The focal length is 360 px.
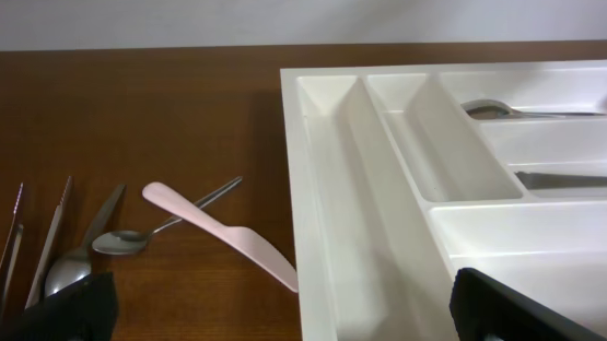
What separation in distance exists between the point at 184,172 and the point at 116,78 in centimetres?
25.2

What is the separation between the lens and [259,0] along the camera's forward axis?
1.800 feet

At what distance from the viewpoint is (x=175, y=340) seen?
0.763ft

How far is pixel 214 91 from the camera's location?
1.567 feet

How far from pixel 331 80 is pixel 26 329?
37.8 cm

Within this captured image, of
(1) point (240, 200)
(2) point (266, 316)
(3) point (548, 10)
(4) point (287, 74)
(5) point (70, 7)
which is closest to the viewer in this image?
(2) point (266, 316)

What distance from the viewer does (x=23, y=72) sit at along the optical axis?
0.51m

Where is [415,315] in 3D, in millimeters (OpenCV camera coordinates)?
(76, 99, 248)

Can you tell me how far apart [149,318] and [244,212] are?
11.3 cm

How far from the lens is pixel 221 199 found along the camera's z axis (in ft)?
1.07

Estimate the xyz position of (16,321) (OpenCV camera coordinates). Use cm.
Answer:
(-5.4, 2.8, 6.4)

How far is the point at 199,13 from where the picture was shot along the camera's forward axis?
21.86 inches

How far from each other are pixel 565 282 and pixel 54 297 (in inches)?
12.60

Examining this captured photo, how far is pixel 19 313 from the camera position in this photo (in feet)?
0.79

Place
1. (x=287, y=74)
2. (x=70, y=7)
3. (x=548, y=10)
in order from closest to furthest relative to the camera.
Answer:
(x=287, y=74)
(x=70, y=7)
(x=548, y=10)

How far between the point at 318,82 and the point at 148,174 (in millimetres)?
210

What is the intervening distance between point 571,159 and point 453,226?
0.655 feet

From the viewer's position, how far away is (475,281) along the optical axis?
0.09 m

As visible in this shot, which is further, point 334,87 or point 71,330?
point 334,87

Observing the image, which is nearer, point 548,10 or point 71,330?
point 71,330

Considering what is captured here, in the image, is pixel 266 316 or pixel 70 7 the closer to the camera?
pixel 266 316

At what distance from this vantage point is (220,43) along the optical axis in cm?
58.8

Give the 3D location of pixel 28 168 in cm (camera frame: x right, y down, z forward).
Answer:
(-28.5, -0.2, 35.2)
